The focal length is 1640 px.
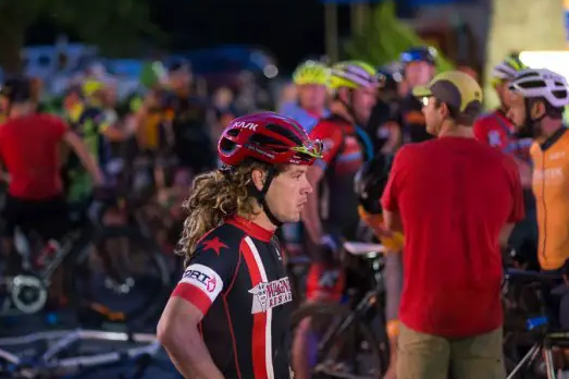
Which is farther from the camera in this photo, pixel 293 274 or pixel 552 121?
pixel 293 274

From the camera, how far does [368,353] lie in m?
10.3

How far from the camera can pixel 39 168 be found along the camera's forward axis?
14002 millimetres

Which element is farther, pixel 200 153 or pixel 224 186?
pixel 200 153

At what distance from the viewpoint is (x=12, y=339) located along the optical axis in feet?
39.6

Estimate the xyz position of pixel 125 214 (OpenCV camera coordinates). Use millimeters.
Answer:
(-1639, 253, 16960)

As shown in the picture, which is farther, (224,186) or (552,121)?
(552,121)

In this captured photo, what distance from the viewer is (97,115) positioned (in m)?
19.9

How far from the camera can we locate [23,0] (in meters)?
44.9

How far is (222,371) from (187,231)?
52cm

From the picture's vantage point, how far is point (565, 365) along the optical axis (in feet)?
26.7

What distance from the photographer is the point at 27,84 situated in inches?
557

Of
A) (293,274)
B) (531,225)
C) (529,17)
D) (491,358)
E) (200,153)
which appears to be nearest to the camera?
(491,358)

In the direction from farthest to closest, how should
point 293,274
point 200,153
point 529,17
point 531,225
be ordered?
point 529,17, point 200,153, point 293,274, point 531,225

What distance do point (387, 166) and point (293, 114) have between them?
662cm

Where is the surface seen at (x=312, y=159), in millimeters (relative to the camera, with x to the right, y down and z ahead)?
(92, -97, 5357)

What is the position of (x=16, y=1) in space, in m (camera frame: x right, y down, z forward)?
(-7.32, -5.13, 44.99)

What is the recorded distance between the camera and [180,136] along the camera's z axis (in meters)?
17.5

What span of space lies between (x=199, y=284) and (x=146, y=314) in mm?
9053

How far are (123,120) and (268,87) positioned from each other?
18380 millimetres

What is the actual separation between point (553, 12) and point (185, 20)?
45098 millimetres

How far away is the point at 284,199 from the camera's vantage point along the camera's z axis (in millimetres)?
5297

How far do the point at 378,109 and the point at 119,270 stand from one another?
10.7 feet
